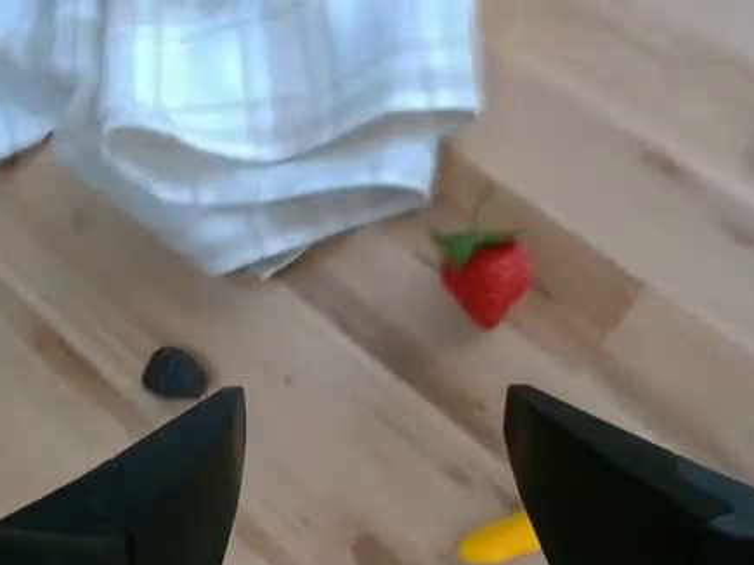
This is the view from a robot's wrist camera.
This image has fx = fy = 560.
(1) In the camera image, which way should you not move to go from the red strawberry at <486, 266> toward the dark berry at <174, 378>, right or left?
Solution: right
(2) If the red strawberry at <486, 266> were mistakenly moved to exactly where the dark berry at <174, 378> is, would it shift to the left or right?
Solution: left
